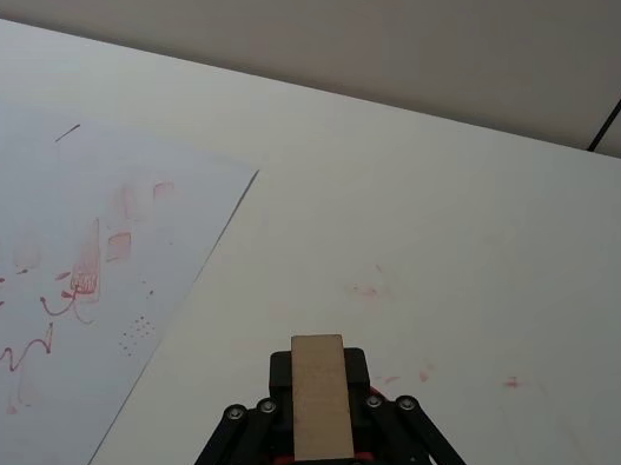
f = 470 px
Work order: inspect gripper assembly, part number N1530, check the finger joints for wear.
What's the distance between the spot located at (319, 396) and the bare table located at (460, 280) in cm? Use a full sentence. The actual distance between the spot located at (319, 396) and the bare table located at (460, 280) is close to 14.7cm.
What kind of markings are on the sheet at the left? It has red scribbles, wavy lines, dots and smudged patches.
Find the depth of the spot at pixel (38, 379). (Unit: cm) Use a full sentence. From the lens, the spot at pixel (38, 379) is about 21.6cm away.
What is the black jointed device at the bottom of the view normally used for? It is a gripper, normally used for grasping and holding objects.
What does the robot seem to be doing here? Holding a wooden block over a table
What's the depth to the spot located at (319, 396) in cm? Use a full sentence. The distance from the camera to the spot located at (319, 396) is 14.5cm.
What's the distance from my viewpoint to the bare table located at (460, 280) in cm? Use a full sentence. Relative to the camera, the bare table located at (460, 280) sits at a depth of 26.5cm.
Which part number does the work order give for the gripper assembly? The work order gives part number N1530.
